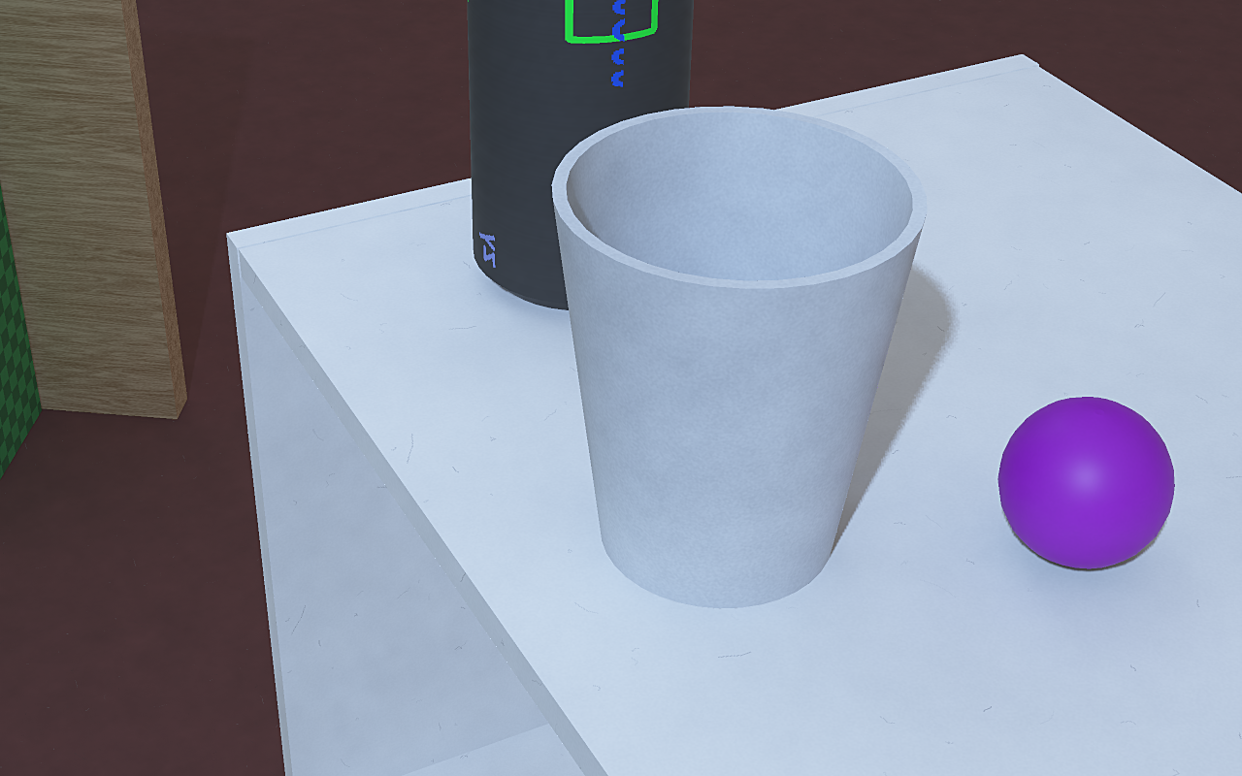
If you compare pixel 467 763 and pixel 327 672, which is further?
pixel 467 763

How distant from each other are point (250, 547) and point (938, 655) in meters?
2.283

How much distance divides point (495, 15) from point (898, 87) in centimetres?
21.2

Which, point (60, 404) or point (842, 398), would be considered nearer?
point (842, 398)

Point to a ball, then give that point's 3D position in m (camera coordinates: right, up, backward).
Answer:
(1086, 482), at (0.103, -0.021, -0.424)

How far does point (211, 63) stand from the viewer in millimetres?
3881

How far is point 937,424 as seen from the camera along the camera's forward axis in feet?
1.626

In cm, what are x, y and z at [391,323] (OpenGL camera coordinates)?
(-6.4, 1.8, -52.9)

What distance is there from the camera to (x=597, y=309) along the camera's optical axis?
394 millimetres

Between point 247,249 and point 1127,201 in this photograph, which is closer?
point 247,249

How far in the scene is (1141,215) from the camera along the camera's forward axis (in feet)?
1.932

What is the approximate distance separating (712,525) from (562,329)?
0.127m

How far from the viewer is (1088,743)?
0.402 meters

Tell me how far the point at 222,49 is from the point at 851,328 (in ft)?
12.190

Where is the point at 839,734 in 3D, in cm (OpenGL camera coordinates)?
(4.6, -7.3, -40.2)

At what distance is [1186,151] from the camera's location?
12.009 feet

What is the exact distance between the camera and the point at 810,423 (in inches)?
15.78

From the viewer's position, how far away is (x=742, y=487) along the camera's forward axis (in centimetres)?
40.9
